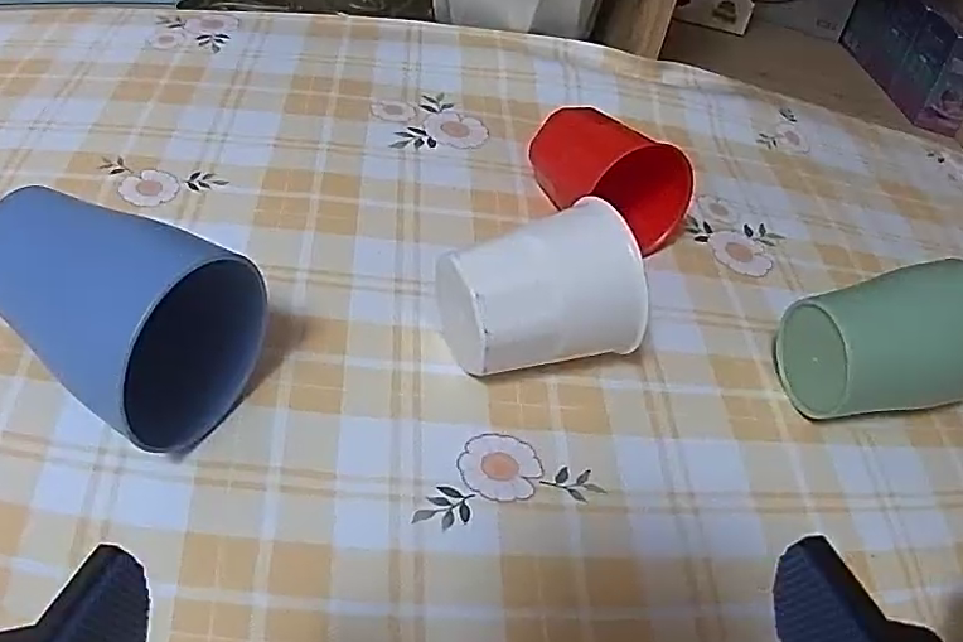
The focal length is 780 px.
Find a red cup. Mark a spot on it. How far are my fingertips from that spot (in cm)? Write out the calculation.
Where the fingertips would meet: pixel (454, 525), depth ≈ 13.1 cm
Red cup: pixel (584, 154), depth ≈ 35.5 cm
Ahead = object depth - fingertip depth = 35.5 - 13.1 = 22.4 cm
Right of the fingertips ≈ 6.0 cm
Down from the fingertips ≈ -11.4 cm
Distance = sqrt(ahead^2 + right^2 + down^2) = sqrt(22.4^2 + 6.0^2 + (-11.4)^2) = 25.8 cm
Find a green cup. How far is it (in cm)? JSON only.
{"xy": [919, 336], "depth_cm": 29.7}
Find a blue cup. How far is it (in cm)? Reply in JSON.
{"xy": [184, 365], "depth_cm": 26.9}
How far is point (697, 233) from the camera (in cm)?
41.1
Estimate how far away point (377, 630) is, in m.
0.227
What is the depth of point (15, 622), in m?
0.201
